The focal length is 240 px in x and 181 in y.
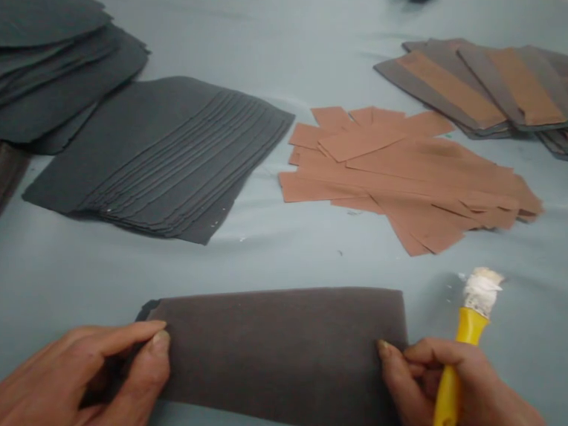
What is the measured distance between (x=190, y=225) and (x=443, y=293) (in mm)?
256

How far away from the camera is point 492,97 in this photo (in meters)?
0.343

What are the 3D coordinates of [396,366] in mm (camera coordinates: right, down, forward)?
(84, 152, 166)

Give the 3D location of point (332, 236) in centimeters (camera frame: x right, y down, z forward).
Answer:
(5.0, 3.2, 23.6)

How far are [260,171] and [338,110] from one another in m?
0.172

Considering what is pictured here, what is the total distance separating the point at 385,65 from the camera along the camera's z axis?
37.5 centimetres

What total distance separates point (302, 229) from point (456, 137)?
0.969 feet

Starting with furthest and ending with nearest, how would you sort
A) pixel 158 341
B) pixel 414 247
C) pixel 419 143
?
pixel 419 143, pixel 414 247, pixel 158 341

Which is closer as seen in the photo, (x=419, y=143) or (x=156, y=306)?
(x=156, y=306)

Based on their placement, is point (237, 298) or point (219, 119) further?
point (219, 119)

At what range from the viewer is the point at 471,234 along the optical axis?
9.73 inches

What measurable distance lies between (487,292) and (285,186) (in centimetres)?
22.2

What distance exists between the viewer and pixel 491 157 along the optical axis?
32.3 centimetres

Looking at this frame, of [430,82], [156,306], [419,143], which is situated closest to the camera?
[156,306]

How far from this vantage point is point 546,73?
13.83 inches

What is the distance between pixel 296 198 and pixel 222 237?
0.092 m

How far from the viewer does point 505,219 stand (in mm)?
248

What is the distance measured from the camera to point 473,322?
17.0 centimetres

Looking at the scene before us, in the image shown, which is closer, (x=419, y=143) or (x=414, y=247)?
(x=414, y=247)

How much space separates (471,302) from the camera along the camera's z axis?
0.181 meters

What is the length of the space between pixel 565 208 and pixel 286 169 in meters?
0.358

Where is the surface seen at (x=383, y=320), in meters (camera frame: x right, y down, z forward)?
(0.088, 0.126, 0.198)

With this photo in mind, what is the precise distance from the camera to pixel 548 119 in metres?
0.316
